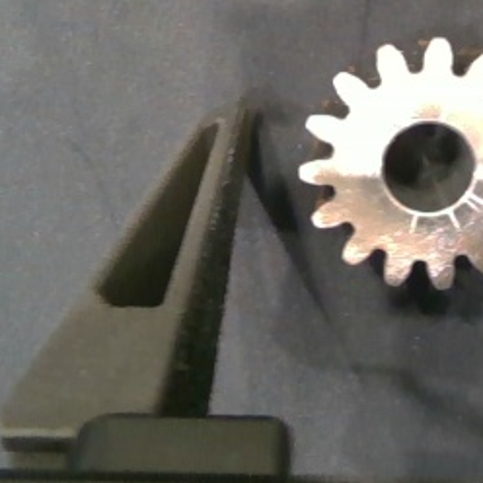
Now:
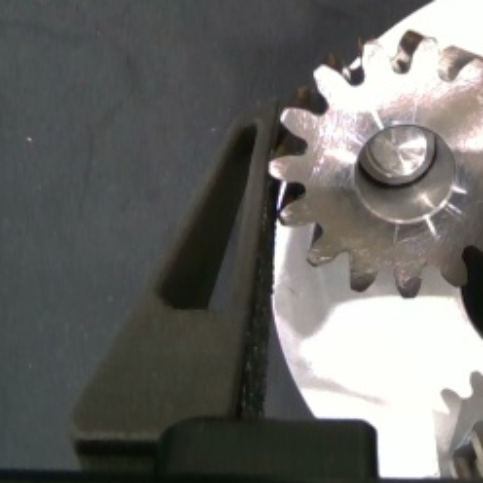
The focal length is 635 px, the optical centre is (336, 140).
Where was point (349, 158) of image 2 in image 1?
moved
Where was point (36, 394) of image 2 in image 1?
[355, 349]
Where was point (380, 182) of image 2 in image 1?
moved
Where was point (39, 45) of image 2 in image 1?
out of view
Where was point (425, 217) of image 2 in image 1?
moved
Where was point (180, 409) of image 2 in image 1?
on the gripper
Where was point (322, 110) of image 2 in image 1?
on the gripper
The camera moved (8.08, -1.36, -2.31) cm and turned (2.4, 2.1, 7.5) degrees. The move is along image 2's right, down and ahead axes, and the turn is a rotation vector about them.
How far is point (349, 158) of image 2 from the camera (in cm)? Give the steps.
Same point in image 1: it moved, so can't triangulate
Estimated depth ≈ 10.3 cm
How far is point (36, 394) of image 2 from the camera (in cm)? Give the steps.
Same point in image 1: (355, 349)
Lens distortion: small
With the camera's turn undone = (355, 349) rotated by (-2.4, -2.1, -7.5) degrees = (361, 376)
Disparity in x = 361 − 36 = 325 px
Pixels from centre = 361 − 336 = 25 px
Depth = (focal length × move right − pixels from centre × move ahead) / disparity = (635 × 8.08 − 25 × (-2.31)) / 325 = (5130.8 − (-57.75)) / 325 = 5188.55 / 325 = 16.0 cm
